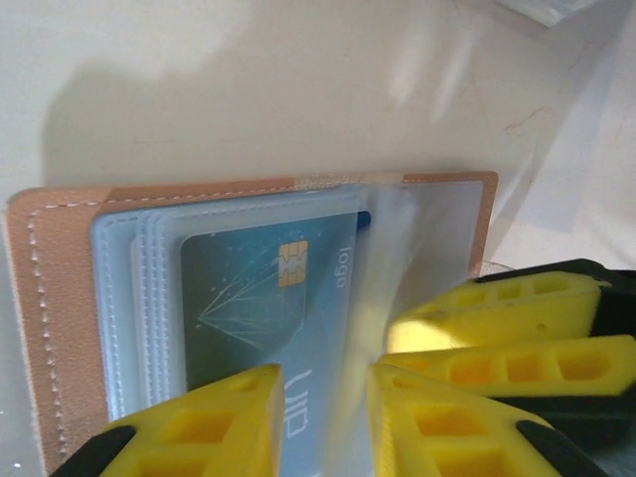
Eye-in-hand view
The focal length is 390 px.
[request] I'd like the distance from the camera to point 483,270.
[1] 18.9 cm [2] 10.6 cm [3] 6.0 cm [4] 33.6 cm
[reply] 1
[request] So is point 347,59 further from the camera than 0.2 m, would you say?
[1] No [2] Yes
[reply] 1
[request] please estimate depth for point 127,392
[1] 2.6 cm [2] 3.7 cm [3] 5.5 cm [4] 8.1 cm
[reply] 4
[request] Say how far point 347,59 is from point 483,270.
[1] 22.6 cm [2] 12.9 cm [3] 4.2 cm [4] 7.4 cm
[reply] 2
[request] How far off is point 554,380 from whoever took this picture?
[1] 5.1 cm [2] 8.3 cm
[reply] 2
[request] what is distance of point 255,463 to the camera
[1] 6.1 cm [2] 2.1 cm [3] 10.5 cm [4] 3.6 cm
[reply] 1
